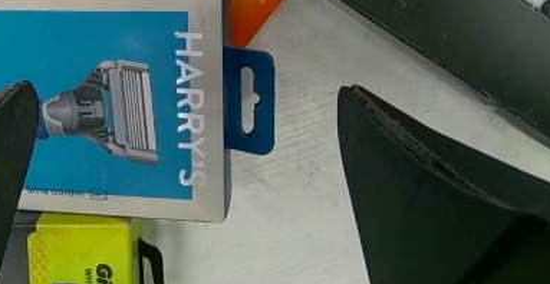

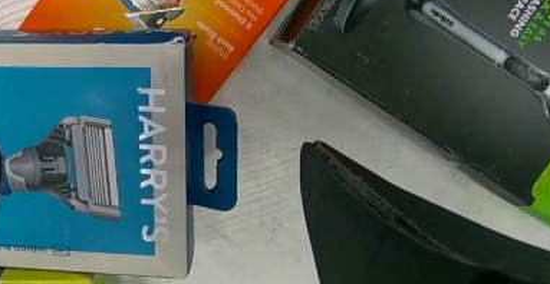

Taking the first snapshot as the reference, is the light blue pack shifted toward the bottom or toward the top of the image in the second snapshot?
Toward the bottom
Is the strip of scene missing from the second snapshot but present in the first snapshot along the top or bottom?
Bottom
